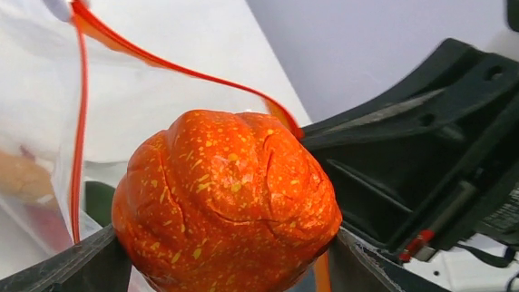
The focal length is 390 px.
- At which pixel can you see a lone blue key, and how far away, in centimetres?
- I can't answer that: there isn't a lone blue key in the photo.
